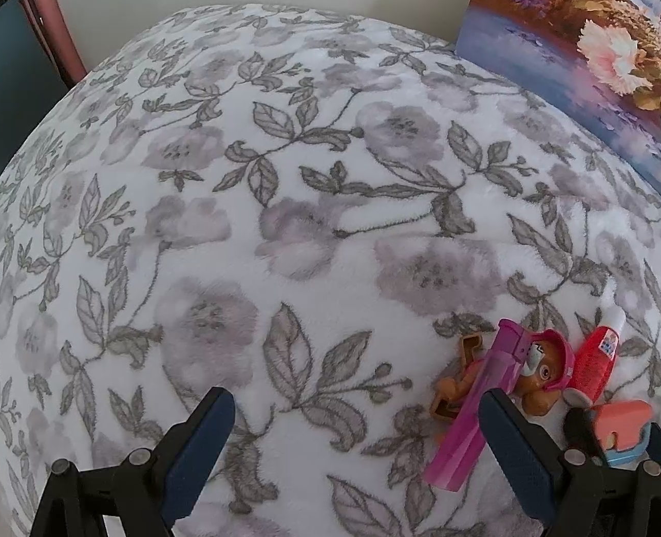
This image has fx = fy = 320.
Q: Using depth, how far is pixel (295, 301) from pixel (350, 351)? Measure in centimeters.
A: about 3.9 centimeters
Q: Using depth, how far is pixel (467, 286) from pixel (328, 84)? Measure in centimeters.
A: about 20.3 centimeters
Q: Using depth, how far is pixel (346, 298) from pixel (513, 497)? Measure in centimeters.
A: about 15.1 centimeters
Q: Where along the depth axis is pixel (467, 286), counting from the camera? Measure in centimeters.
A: about 16.7 centimeters
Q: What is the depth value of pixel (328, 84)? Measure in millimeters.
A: about 241 millimeters
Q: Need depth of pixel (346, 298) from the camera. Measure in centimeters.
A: about 16.6 centimeters
